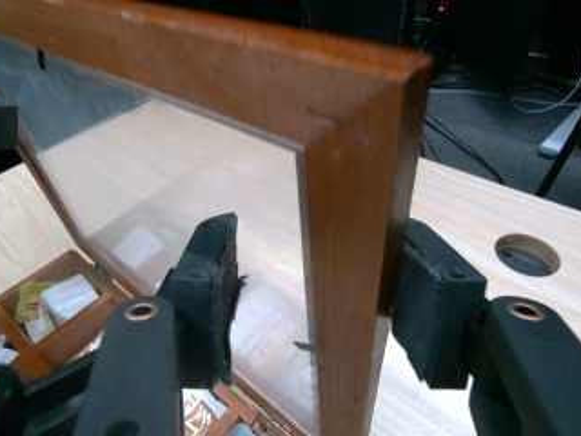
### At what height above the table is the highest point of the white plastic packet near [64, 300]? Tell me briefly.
Its top is 49 millimeters up.

